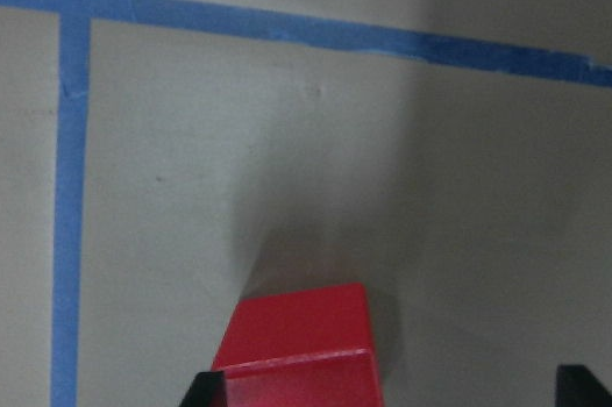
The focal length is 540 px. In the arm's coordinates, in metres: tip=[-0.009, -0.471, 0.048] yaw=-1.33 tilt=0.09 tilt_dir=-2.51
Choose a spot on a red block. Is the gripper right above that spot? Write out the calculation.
Red block: at (297, 356)
Going straight down, the gripper lands at: (387, 380)
Gap right in the image ≈ -0.026 m
Gap up in the image ≈ 0.011 m
Image right, in the arm's axes = (cos(yaw), sin(yaw)) = (cos(-1.33), sin(-1.33)) = (0.238, -0.971)
Image up, in the arm's axes = (-sin(yaw), cos(yaw)) = (0.971, 0.238)
Move = gap right × image right + gap up × image up = -0.026 × (0.238, -0.971) + 0.011 × (0.971, 0.238) = (0.004, 0.028) m
Goal = tip + move = (-0.009, -0.471) + (0.004, 0.028) = (-0.005, -0.443) m
Length of the move = √(0.004² + 0.028²) = 0.028 m
Lined up (within 0.02 m)? 0.028 ≥ 0.02, so no
